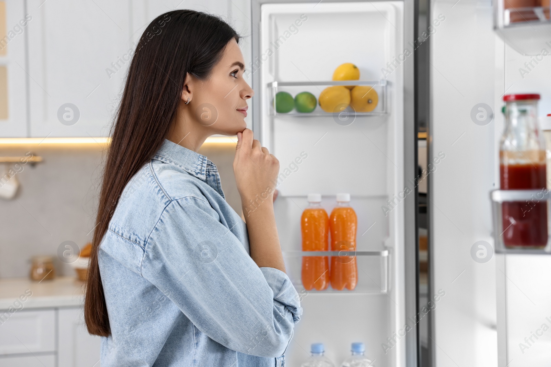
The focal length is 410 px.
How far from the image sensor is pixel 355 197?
125 cm

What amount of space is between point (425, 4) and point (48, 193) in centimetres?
159

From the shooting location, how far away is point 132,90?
66 cm

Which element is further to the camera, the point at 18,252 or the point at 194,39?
the point at 18,252

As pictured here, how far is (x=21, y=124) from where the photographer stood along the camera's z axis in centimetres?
141

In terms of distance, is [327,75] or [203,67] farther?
[327,75]

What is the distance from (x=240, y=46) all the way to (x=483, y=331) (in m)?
1.11

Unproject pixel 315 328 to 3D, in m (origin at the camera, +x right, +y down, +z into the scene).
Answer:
(0.12, 0.44, 1.26)

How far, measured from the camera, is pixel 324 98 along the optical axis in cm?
117

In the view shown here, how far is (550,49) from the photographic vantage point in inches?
25.1

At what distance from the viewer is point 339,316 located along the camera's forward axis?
126 cm

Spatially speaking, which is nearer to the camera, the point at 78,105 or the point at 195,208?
the point at 195,208

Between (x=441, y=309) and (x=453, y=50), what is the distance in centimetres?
71

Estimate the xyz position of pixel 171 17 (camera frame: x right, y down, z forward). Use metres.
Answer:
(-0.17, -0.27, 0.68)

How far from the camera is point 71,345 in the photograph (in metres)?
1.36

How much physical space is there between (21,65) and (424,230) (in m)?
1.40

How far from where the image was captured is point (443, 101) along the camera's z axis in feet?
3.75

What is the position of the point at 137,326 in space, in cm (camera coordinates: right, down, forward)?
(-19, 20, 58)

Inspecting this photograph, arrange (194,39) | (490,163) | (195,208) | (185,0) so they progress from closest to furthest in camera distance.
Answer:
(195,208), (194,39), (490,163), (185,0)

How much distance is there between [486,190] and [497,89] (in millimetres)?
325

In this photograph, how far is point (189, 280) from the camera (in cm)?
53

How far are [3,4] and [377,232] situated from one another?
1.46 metres

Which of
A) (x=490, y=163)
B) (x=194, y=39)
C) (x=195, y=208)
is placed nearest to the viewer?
(x=195, y=208)
